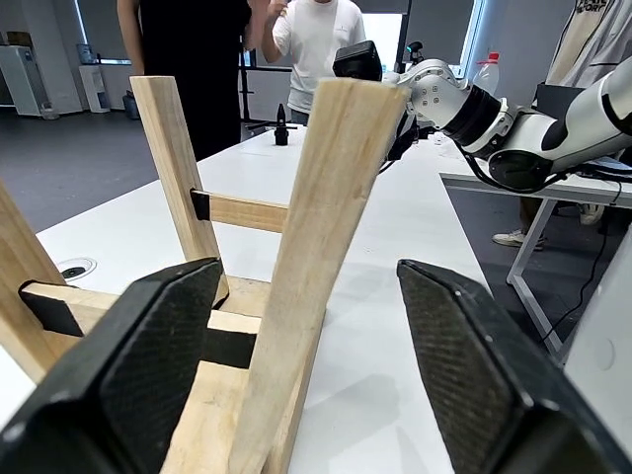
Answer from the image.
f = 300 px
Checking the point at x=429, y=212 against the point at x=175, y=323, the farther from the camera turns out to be the point at x=429, y=212.
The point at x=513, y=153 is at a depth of 35.9 centimeters.
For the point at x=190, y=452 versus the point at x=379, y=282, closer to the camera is the point at x=190, y=452.
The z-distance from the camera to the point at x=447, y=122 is 37.0 centimeters.
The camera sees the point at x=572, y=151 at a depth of 32.3 centimeters.
